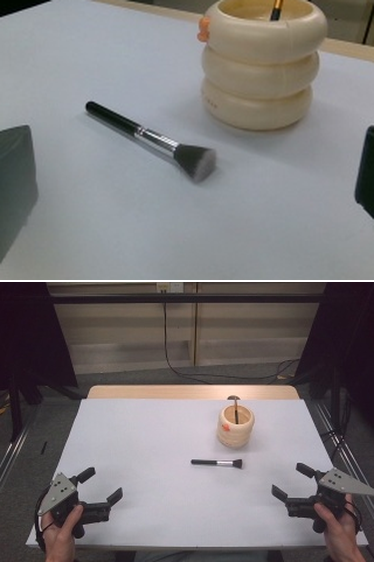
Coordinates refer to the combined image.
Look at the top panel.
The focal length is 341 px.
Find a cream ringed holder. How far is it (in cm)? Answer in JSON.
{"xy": [262, 61], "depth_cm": 26.1}
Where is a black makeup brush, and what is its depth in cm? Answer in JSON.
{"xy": [150, 140], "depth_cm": 28.6}
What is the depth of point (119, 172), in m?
0.27
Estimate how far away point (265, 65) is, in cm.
26.4
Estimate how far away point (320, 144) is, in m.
0.28
